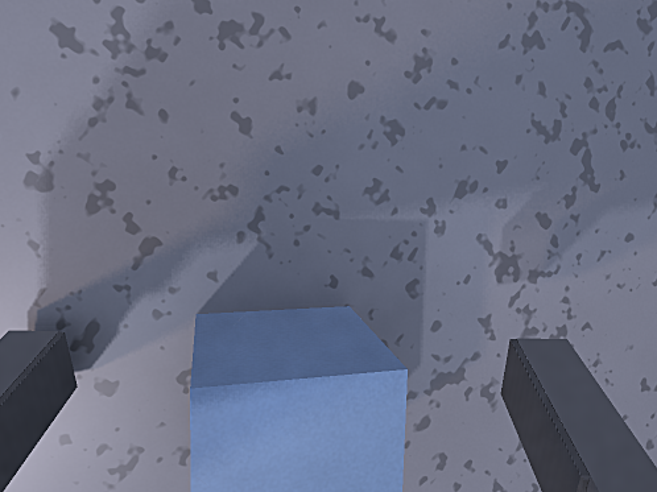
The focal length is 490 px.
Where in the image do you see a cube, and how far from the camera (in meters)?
[294,439], 0.082 meters

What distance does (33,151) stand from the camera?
97 millimetres

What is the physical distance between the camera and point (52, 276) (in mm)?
102

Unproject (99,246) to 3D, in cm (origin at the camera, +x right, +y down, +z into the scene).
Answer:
(-4.8, 0.0, 10.3)

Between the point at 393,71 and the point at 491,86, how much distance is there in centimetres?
2.6

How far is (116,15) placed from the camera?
95 mm

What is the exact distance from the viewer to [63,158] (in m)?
0.098

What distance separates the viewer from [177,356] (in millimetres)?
111

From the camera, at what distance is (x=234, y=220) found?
10.9 centimetres

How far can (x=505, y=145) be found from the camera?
0.121 m

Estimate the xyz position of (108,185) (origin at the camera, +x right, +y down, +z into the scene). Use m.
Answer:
(-0.046, -0.013, 0.101)

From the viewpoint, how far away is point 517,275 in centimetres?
12.9

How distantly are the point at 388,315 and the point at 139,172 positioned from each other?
0.067 m
